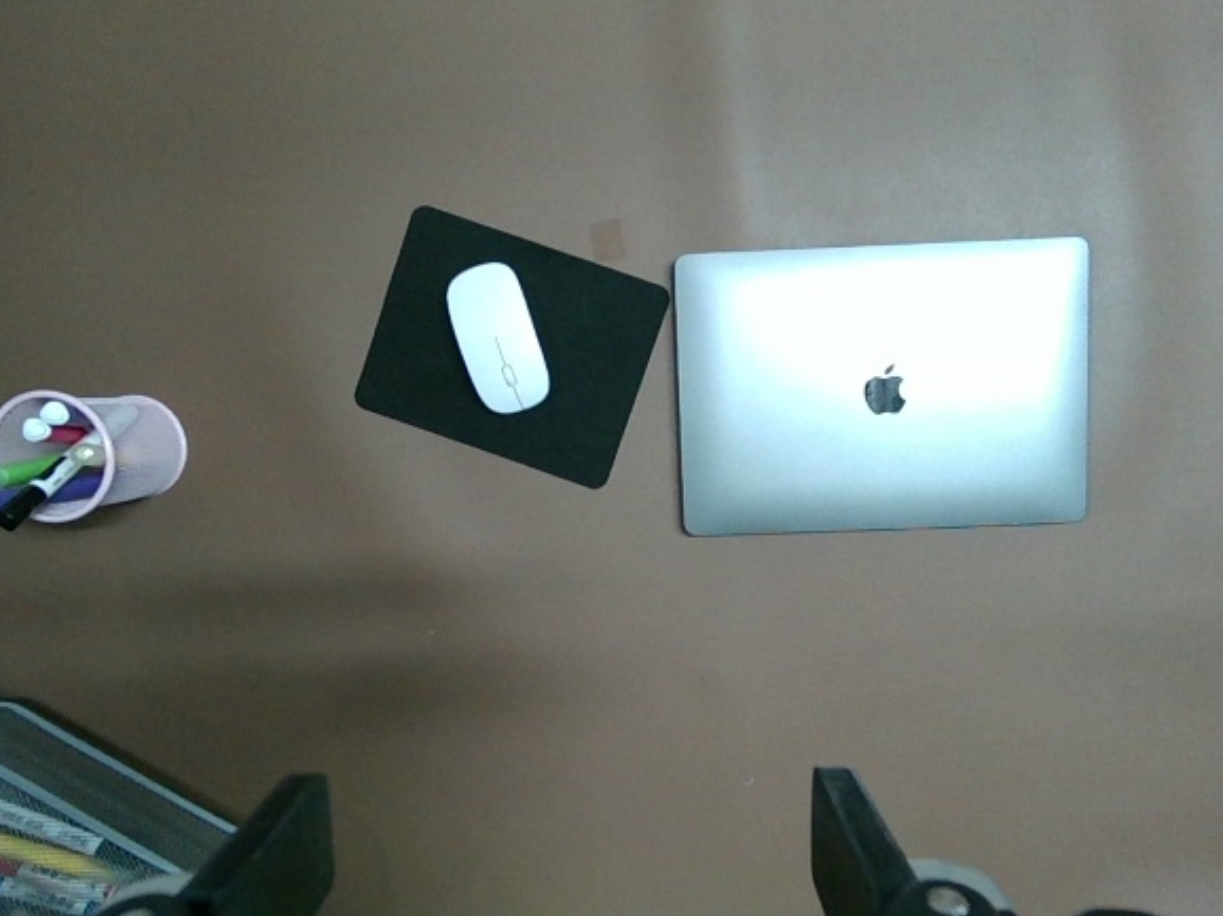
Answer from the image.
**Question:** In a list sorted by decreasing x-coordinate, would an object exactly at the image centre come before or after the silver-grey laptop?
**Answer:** after

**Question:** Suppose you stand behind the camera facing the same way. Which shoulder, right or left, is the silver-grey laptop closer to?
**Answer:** right

